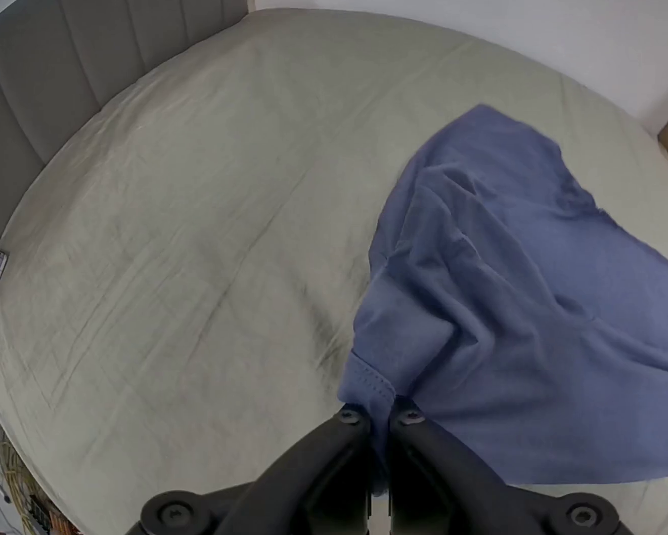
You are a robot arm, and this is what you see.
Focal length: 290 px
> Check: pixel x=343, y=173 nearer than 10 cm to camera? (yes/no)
No.
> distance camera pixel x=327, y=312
22 cm.
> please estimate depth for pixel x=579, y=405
16 cm.
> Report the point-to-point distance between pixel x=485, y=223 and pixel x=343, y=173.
15 cm.
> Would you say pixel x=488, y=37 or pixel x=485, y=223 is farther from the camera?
Pixel x=488, y=37.
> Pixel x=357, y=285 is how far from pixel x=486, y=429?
15 cm.
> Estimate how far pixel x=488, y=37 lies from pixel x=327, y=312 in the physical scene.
93 cm.
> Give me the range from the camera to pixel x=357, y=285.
23 cm.
